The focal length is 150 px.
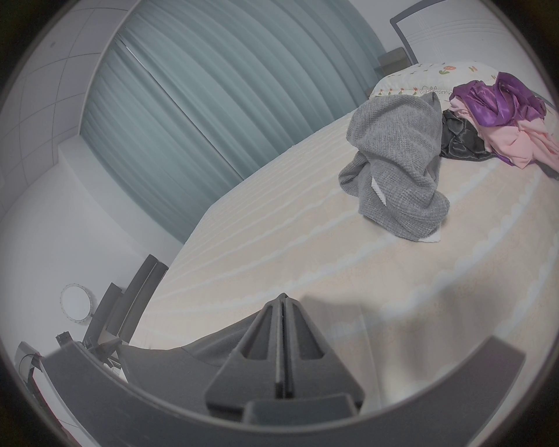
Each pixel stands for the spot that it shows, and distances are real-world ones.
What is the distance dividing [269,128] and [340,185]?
3.759 ft

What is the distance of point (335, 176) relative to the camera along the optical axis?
1.092 ft

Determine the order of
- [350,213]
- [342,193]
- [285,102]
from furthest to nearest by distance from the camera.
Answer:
[285,102] > [342,193] > [350,213]

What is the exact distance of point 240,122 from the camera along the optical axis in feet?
3.658

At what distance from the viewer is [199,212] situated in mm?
1779

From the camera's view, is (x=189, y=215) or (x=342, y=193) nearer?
(x=342, y=193)

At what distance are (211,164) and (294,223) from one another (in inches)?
55.06

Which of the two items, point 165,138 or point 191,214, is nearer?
point 165,138

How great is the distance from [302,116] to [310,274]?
1.279 metres

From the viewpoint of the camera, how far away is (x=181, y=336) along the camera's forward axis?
0.858 feet

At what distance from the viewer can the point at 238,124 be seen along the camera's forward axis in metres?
1.128

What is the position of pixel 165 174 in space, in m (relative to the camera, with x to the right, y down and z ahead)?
(-1.317, -0.563, 1.445)

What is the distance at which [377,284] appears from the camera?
135 mm

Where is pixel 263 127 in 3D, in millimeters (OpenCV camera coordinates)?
(-130, -805, 1137)

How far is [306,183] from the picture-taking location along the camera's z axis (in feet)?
1.325

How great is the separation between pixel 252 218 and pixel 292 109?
1.081 metres

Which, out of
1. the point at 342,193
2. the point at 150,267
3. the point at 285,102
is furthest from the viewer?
the point at 150,267

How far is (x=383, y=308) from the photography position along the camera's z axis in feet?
0.379

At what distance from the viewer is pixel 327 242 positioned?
0.220m

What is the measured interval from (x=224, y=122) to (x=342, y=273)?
4.707 feet

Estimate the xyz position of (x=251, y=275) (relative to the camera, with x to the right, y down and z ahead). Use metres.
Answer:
(-0.053, 0.098, 0.275)

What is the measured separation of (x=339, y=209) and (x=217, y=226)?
556 millimetres
